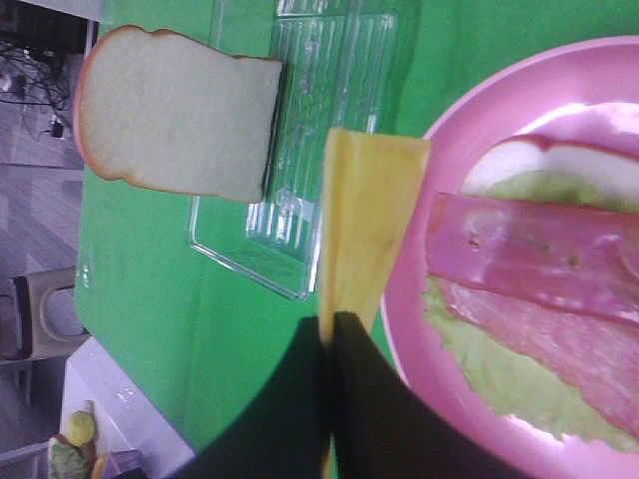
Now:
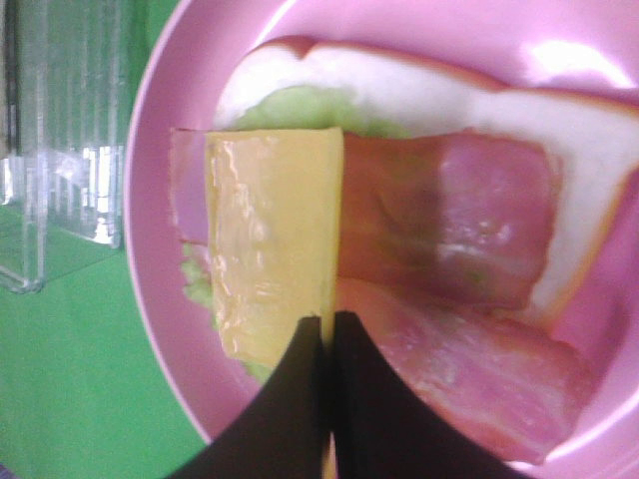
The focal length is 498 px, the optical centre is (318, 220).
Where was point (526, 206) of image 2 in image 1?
out of view
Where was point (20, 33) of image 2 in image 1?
[288, 117]
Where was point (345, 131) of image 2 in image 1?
[583, 204]
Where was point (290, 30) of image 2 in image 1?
[530, 130]
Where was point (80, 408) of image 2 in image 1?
hidden
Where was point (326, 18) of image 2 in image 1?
[563, 124]
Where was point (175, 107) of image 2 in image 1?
[429, 178]
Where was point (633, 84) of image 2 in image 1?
out of view
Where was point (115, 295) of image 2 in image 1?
hidden
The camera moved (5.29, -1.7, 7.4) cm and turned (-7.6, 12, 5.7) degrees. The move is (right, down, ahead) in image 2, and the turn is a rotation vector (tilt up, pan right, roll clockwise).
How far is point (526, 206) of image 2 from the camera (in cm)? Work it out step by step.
Same point in image 1: out of view, so can't triangulate
Estimated depth ≈ 12.4 cm
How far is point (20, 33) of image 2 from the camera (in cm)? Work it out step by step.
Same point in image 1: (288, 117)
Lens distortion: small
Corrected for the turn = (288, 117) rotated by (7.6, -12, -5.7) degrees = (163, 49)
Parallax in x = 163 − 20 = 143 px
Pixels from centre = 163 − 318 = -155 px
Depth = (focal length × move right − pixels from centre × move ahead) / parallax = (498 × 5.29 − (-155) × 7.4) / 143 = (2634.42 − (-1147)) / 143 = 3781.42 / 143 = 26.4 cm
